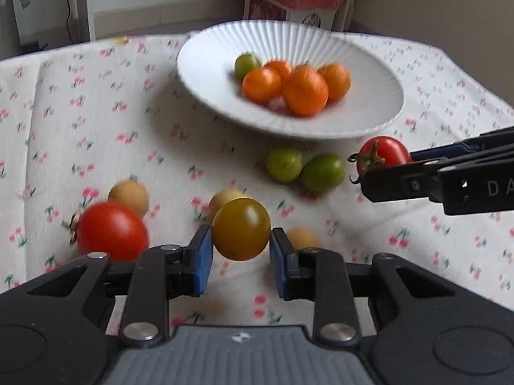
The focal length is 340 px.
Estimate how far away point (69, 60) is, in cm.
33.5
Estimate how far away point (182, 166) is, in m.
0.24
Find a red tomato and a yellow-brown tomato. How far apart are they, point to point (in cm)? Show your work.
Red tomato: at (384, 153), depth ≈ 18.0 cm
Yellow-brown tomato: at (241, 230), depth ≈ 14.4 cm
Offset across the image ≈ 8.9 cm
Depth offset = 18.0 − 14.4 = 3.6 cm
Distance = √(offset across the image² + depth offset²) = √(8.9² + 3.6²) = 9.6 cm
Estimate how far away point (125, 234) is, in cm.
16.0
